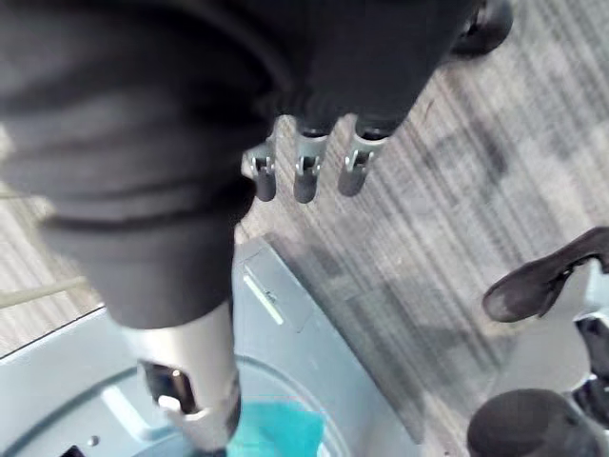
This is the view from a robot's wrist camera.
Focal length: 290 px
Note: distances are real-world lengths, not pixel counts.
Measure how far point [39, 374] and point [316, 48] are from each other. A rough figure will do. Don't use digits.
Thirty-two centimetres.

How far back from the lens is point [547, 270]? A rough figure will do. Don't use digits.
Forty-two centimetres.

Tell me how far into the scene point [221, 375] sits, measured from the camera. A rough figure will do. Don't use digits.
Eight centimetres.

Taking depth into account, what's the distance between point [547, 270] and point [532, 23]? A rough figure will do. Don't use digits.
Thirty-three centimetres.

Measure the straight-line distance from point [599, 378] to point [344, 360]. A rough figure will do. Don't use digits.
Thirty-seven centimetres.

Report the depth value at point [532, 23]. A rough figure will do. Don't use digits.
Thirty-five centimetres.

